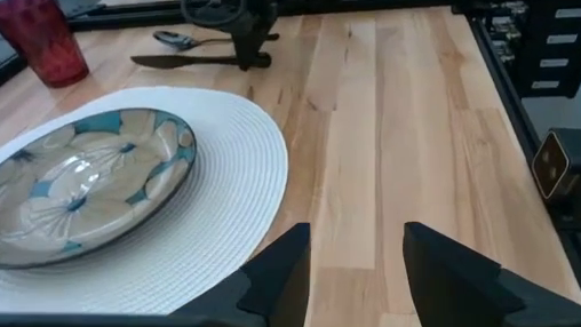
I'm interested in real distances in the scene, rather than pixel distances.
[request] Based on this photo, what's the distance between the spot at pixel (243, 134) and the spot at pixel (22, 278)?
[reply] I get 235 mm.
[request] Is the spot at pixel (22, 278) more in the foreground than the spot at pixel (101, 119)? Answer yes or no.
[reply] yes
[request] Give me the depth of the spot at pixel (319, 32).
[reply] Roughly 600 mm.
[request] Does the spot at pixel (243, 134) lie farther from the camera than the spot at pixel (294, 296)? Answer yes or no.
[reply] yes
